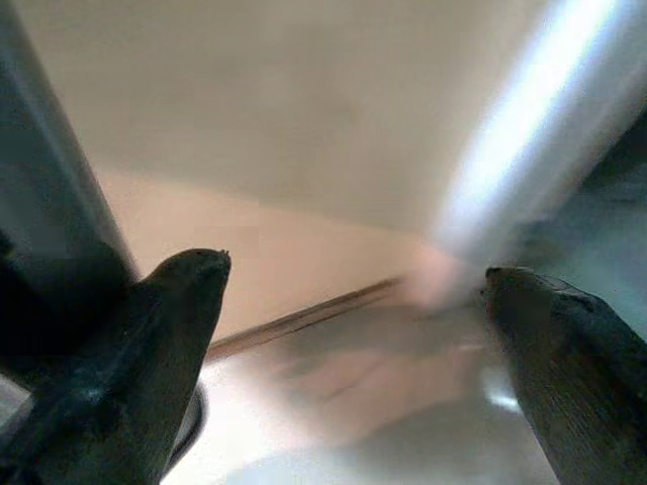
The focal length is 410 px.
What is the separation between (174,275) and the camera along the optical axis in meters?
0.080

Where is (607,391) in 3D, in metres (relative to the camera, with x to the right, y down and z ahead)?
(0.043, 0.024, 0.062)

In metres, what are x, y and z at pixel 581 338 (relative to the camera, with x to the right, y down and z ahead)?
(0.043, 0.017, 0.068)

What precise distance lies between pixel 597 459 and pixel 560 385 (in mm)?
12

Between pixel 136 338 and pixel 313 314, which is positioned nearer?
pixel 136 338

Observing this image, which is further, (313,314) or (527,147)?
(313,314)

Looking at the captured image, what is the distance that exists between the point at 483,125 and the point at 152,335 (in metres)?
0.563

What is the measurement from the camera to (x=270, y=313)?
818 millimetres

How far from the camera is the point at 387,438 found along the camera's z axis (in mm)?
793

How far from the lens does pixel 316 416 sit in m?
0.790

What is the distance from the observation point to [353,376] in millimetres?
830

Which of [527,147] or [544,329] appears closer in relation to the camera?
[544,329]

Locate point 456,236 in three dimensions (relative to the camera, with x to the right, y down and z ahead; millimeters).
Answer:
(253, 0, 783)

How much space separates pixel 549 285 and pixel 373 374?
80.4 cm

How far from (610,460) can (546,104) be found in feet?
1.865

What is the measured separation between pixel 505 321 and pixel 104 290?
84 millimetres

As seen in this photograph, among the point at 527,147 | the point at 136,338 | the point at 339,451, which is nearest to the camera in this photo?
the point at 136,338

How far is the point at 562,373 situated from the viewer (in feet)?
0.231

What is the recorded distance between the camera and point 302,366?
0.832 meters

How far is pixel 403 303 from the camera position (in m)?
0.927

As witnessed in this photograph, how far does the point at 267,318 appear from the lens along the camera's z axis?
2.734 ft

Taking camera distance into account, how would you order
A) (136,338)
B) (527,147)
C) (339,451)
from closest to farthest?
(136,338)
(527,147)
(339,451)
